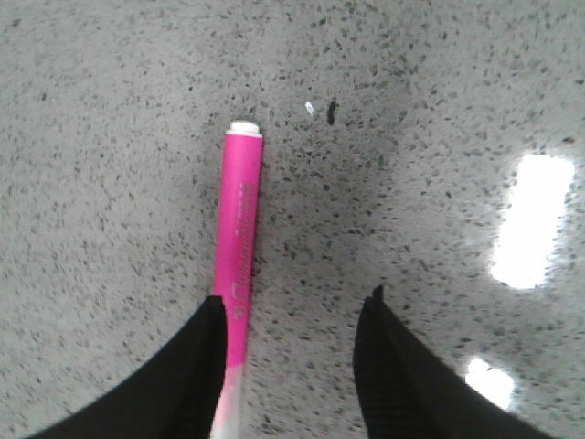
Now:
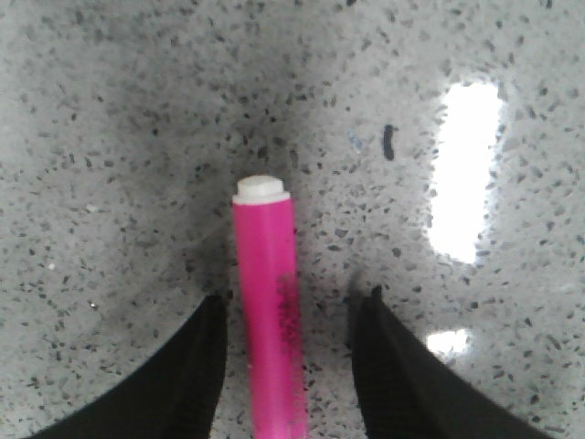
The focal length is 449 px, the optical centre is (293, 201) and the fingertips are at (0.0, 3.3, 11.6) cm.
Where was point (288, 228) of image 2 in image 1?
[257, 156]
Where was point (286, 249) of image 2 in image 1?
[251, 167]
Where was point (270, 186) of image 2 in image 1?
[250, 126]
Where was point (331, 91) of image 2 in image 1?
[301, 76]
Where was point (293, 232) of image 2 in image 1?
[262, 162]
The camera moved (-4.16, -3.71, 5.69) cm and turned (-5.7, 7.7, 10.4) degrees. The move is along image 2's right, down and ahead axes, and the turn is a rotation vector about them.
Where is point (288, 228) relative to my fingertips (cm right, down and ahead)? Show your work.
In image 1: (257, 156)
Lens distortion: small
Corrected for the turn = (257, 156) rotated by (5.7, -7.7, -10.4) degrees = (183, 122)
Shift in y = 122 - 228 = -106 px
Pixels from centre = 122 - 201 = -79 px
Depth = (focal length * move down - pixels from centre * move ahead) / shift = (449 * (-3.71) - (-79) * 5.69) / (-106) = (-1665.79 - (-449.51)) / (-106) = -1216.28 / (-106) = 11.5 cm
Right of the camera = (x - centre x) * depth / focal length = (288 - 293) * 11.5 / 449 = -0.1 cm
Down from the camera = (y - centre y) * depth / focal length = (228 - 201) * 11.5 / 449 = 0.7 cm
Offset = (right, down, depth) - fingertips = (-0.1, 0.7, 11.5) - (0.0, 3.3, 11.6) = (-0.1, -2.6, -0.1) cm
Between the fingers? no
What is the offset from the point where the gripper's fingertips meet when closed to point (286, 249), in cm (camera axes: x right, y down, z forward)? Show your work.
In image 1: (251, 167)
Lens distortion: small
Corrected for the turn = (251, 167) rotated by (5.7, -7.7, -10.4) degrees = (179, 135)
Shift in y = 135 - 249 = -114 px
Pixels from centre = 135 - 201 = -66 px
Depth = (focal length * move down - pixels from centre * move ahead) / shift = (449 * (-3.71) - (-66) * 5.69) / (-114) = (-1665.79 - (-375.54)) / (-114) = -1290.25 / (-114) = 11.3 cm
Right of the camera = (x - centre x) * depth / focal length = (286 - 293) * 11.3 / 449 = -0.2 cm
Down from the camera = (y - centre y) * depth / focal length = (249 - 201) * 11.3 / 449 = 1.2 cm
Offset = (right, down, depth) - fingertips = (-0.2, 1.2, 11.3) - (0.0, 3.3, 11.6) = (-0.2, -2.1, -0.3) cm
Between the fingers? no
